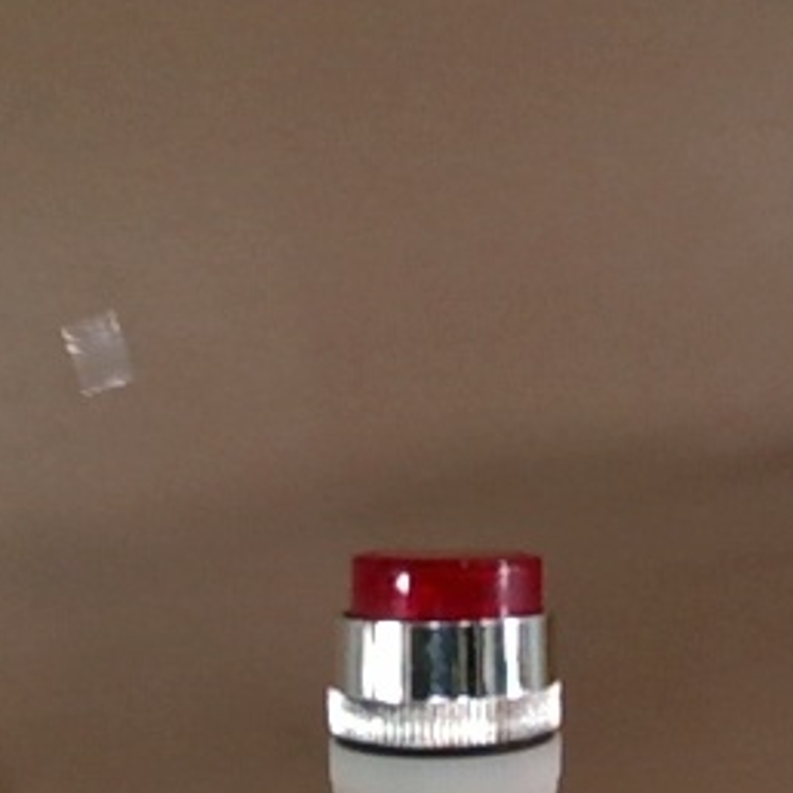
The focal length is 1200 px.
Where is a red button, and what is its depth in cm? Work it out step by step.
Pixel: (391, 585)
Endpoints: (351, 587), (542, 587)
Size in the image = 542 - 351 = 191 px
True size ~ 2.3 cm
Depth = focal length * true size / size in the image = 1200 * 2.3 / 191 = 14.5 cm
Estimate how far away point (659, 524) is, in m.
0.461
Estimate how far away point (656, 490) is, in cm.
45.9
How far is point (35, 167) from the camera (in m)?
0.472
